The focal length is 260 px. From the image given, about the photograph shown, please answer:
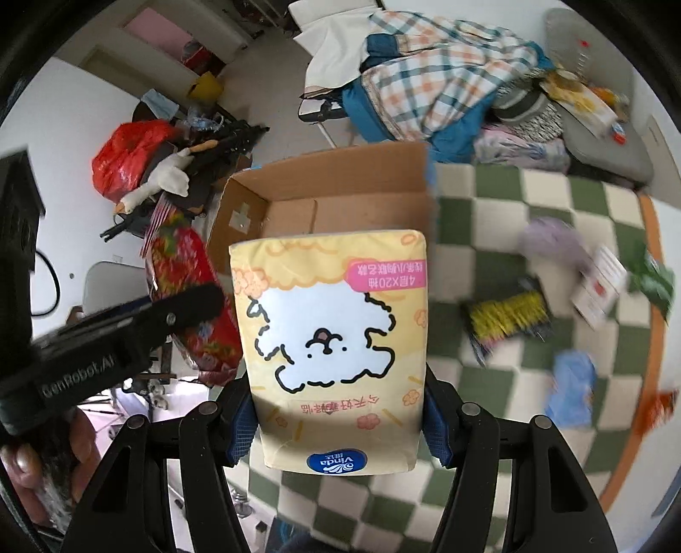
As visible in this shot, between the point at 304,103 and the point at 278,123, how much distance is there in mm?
884

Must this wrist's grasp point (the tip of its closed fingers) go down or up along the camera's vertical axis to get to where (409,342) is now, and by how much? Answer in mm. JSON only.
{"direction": "up", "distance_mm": 20}

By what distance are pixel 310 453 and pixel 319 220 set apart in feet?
1.208

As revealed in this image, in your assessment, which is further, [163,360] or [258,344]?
[163,360]

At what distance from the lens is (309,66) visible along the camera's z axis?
0.833 metres

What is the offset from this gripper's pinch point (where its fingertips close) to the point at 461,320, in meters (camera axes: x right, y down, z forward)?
(0.152, 0.002, 0.171)

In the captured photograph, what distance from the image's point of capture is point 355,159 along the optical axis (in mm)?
307

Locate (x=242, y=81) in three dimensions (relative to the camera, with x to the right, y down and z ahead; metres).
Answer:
(-1.102, -2.395, 2.177)

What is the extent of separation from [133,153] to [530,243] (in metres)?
1.936

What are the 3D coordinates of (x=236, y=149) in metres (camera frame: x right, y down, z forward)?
(-0.716, -0.990, 1.567)

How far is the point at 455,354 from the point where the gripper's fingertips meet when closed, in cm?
22.5

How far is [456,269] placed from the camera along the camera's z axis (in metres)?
0.313

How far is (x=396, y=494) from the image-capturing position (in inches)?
11.28

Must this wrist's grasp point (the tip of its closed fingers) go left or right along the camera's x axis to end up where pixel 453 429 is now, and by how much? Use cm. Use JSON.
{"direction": "right", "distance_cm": 3.4}

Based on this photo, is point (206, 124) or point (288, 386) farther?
point (206, 124)

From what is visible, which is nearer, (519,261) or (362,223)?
(519,261)

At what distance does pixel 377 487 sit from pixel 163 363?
2.089m

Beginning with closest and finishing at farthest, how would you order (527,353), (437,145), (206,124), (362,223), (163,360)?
(527,353), (362,223), (437,145), (206,124), (163,360)

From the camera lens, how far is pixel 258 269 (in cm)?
7.8

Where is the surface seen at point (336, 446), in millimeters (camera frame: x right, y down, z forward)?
(-1, 59, 85)

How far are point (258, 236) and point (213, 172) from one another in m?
1.551

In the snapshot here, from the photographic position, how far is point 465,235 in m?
0.313

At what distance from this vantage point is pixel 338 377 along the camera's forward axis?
0.269 feet

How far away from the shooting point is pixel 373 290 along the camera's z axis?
0.078 metres

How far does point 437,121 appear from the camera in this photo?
64.8 centimetres

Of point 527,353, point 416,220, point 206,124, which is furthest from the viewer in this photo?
point 206,124

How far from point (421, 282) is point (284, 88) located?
8.008 feet
